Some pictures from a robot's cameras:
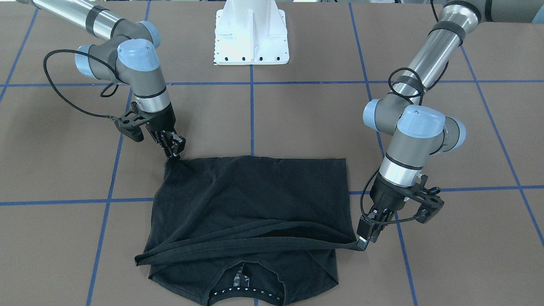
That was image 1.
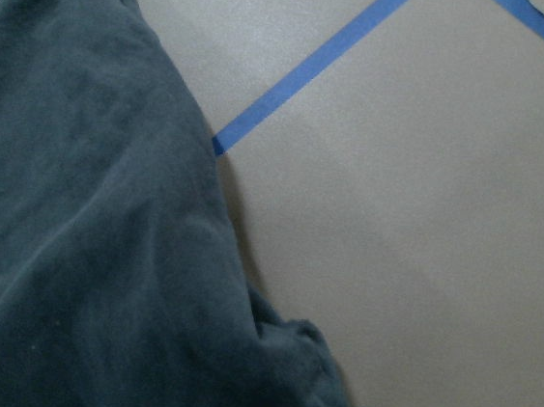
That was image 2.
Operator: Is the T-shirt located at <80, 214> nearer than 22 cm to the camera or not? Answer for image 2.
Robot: Yes
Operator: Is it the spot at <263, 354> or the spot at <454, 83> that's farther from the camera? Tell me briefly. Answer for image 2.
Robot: The spot at <454, 83> lies farther out.
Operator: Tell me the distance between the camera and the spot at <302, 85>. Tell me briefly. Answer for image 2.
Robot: I'd say 20.0 cm.
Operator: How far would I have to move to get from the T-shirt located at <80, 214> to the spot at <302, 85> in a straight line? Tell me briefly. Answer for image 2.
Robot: Estimated: 10.9 cm.
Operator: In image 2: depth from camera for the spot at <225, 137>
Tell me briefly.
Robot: 20.3 cm from the camera.
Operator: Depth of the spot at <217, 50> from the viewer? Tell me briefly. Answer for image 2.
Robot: The camera is 21.6 cm from the spot at <217, 50>.
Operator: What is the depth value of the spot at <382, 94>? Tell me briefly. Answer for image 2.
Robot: 19.0 cm, roughly.
